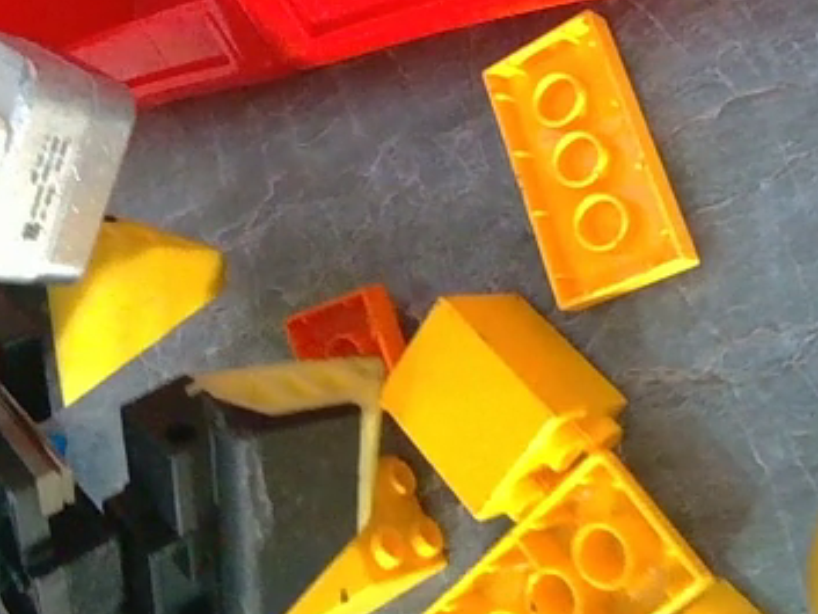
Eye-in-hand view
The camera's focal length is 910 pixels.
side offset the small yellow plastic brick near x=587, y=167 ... right: 5.4 centimeters
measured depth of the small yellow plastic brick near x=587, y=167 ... 21.2 centimeters
